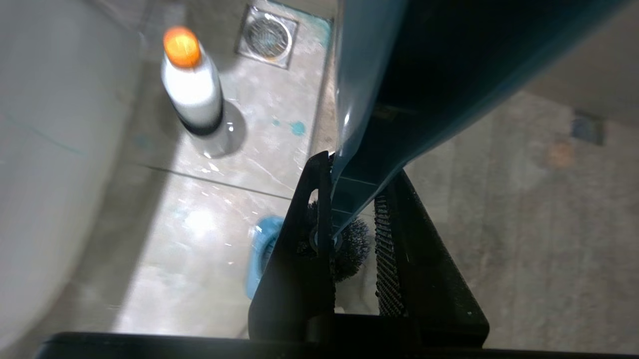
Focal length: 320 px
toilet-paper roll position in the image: not found
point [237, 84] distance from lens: 573 mm
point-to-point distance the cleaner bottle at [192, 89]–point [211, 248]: 291 mm
